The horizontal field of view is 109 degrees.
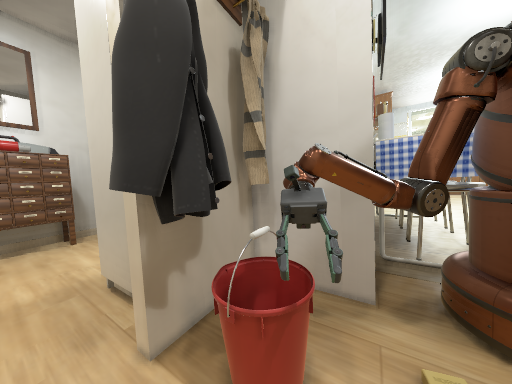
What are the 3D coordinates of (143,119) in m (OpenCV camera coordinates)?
(-0.254, -0.163, 0.412)

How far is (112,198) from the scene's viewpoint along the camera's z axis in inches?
32.24

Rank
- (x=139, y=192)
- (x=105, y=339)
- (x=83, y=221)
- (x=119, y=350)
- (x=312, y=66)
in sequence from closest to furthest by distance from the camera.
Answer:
(x=139, y=192) < (x=119, y=350) < (x=105, y=339) < (x=312, y=66) < (x=83, y=221)

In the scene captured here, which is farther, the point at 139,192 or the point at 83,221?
the point at 83,221

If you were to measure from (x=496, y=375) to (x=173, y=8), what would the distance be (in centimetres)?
121.9

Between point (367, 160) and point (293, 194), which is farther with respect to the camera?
point (367, 160)

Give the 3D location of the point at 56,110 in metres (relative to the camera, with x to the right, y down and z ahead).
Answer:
(-2.119, -0.866, 1.941)

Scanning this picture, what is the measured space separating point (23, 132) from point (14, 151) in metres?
0.41

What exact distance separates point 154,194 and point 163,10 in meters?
0.43

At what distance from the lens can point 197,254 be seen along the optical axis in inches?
28.00

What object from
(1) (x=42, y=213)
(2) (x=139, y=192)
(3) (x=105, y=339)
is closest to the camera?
(2) (x=139, y=192)

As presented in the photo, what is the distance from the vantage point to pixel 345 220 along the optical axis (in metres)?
0.79

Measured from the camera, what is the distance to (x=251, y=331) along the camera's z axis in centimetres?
39.2

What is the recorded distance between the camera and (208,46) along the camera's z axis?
775 mm

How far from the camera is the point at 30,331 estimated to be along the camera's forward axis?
704mm

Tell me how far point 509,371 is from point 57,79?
3.56 m

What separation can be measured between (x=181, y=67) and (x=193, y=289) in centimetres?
71.6

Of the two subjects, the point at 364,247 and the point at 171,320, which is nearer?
the point at 171,320

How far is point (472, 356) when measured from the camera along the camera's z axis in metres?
0.52

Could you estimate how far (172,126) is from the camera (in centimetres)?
42.5

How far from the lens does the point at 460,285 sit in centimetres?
60.4

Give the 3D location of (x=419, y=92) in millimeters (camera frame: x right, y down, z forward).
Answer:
(3638, -2214, 4066)

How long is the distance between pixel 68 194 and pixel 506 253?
2.85m
